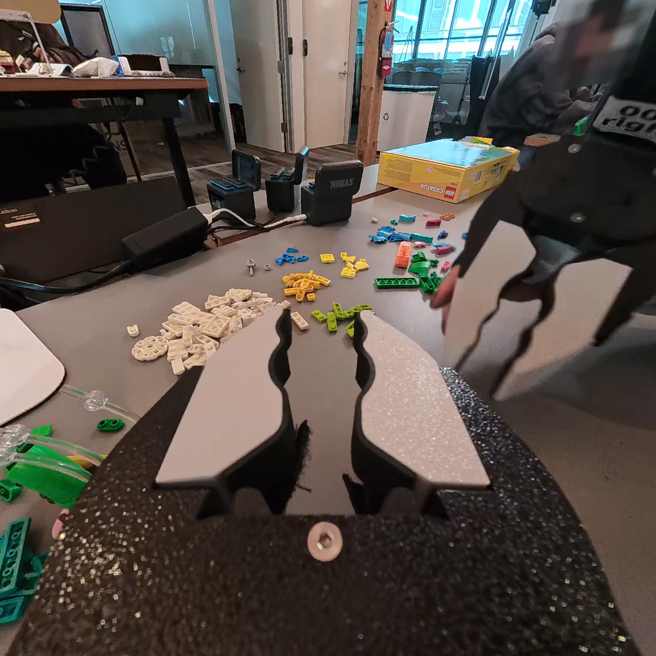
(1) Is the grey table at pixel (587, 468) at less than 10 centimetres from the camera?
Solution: No.
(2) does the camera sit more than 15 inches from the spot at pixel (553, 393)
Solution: No.
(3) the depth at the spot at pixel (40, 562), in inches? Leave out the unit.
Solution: 5.2
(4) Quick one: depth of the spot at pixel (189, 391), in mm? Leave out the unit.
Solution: 81
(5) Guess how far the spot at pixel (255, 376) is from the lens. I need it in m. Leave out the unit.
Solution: 0.088
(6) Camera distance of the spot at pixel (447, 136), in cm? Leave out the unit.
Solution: 465.3
